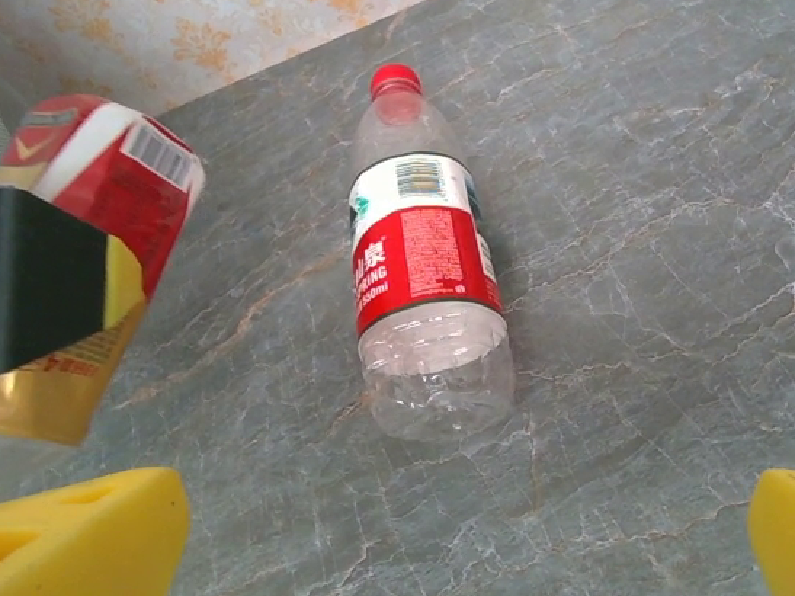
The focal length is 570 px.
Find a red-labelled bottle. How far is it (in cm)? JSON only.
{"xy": [439, 377], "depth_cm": 23.2}
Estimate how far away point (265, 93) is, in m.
0.49
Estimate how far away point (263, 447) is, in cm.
29.3
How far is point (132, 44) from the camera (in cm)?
50.1
